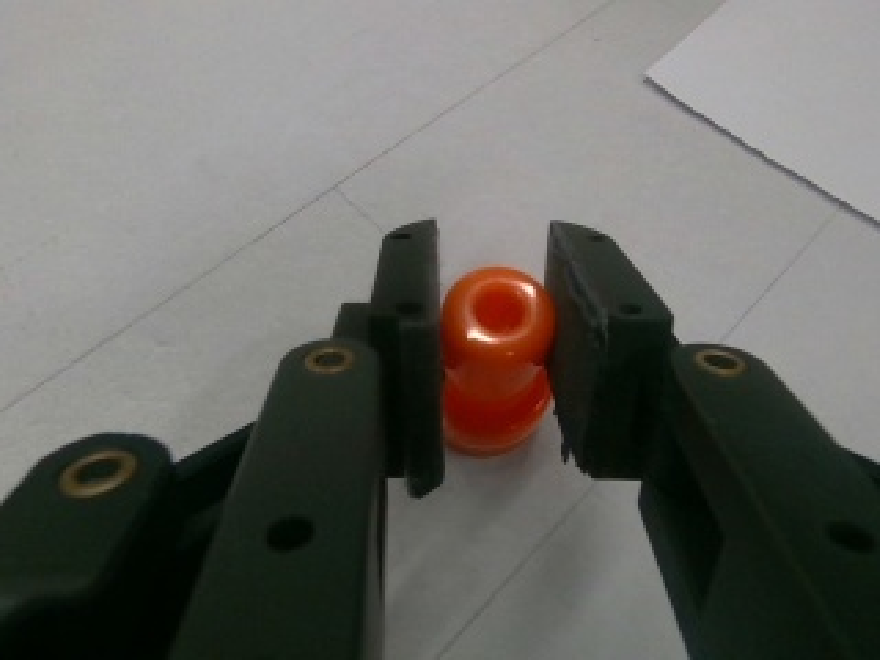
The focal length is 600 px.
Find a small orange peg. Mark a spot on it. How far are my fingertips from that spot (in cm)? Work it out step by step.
Where the fingertips would meet: at (477, 304), depth ≈ 10.8 cm
Small orange peg: at (496, 306), depth ≈ 10.4 cm
Forward = object depth − fingertip depth = 10.4 − 10.8 = -0.4 cm
Right of the fingertips ≈ 0.3 cm
Down from the fingertips ≈ 0.0 cm
Straight-line distance = √(forward² + right² + down²) = √((-0.4)² + 0.3² + 0.0²) = 0.5 cm
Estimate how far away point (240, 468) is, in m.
0.061
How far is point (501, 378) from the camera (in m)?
0.102
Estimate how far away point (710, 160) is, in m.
0.155
